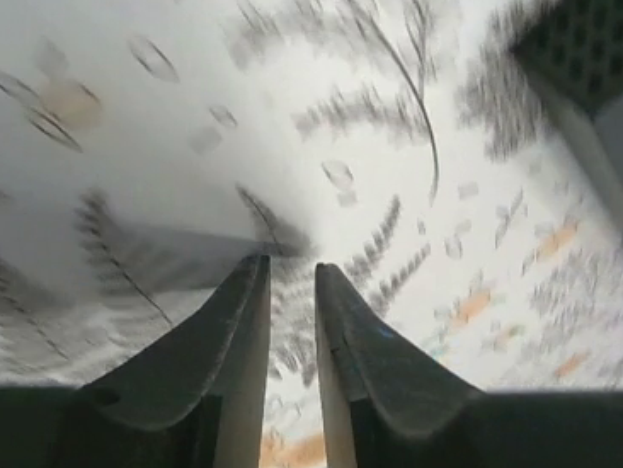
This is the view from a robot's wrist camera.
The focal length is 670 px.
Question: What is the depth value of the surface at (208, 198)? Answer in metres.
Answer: From where the picture was taken, the surface at (208, 198) is about 0.128 metres away.

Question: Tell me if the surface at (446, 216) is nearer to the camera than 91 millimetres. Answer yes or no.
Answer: No.

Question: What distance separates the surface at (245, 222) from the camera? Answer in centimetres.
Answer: The estimated depth of the surface at (245, 222) from the camera is 13.8 centimetres.

